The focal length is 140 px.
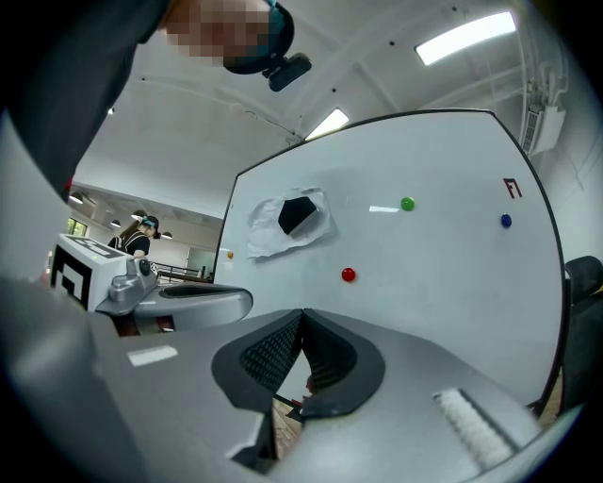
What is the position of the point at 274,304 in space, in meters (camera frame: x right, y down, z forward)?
(-0.082, 0.182, 0.373)

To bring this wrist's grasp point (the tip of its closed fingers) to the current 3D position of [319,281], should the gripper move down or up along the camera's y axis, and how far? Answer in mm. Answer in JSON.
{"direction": "down", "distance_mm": 48}

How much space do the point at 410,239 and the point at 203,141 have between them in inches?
136.52

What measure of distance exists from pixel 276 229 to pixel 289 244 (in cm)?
8.1

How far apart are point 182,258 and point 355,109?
6.247 meters

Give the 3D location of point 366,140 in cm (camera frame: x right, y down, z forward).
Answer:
(19.6, -31.2, 37.4)

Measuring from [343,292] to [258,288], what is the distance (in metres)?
0.262

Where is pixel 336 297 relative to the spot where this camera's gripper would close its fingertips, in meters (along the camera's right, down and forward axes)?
(0.080, 0.077, 0.193)

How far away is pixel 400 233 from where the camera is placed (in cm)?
26.9

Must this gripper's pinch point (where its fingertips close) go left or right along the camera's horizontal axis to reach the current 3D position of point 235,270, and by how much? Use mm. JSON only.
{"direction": "left", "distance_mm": 255}

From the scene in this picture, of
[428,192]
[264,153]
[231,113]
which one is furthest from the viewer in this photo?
[264,153]

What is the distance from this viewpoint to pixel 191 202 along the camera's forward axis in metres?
2.383

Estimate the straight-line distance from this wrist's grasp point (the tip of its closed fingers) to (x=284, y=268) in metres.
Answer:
0.291

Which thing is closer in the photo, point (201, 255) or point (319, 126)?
point (319, 126)

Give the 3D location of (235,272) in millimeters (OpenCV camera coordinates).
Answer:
(-262, 126, 504)

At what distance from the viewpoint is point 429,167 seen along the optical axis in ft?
0.861

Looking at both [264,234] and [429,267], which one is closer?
[429,267]

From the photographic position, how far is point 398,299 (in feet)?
0.779

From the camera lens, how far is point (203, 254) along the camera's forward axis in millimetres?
4169

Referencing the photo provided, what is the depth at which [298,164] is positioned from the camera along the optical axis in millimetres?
491

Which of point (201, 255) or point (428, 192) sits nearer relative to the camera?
point (428, 192)

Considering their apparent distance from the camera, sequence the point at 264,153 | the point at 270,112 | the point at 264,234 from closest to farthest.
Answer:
the point at 264,234 → the point at 270,112 → the point at 264,153

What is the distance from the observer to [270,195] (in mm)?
514

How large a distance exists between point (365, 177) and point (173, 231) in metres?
5.454

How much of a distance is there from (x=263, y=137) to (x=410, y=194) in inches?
114.17

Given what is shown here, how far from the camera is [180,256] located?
404.9 centimetres

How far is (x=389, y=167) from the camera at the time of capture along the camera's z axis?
1.038ft
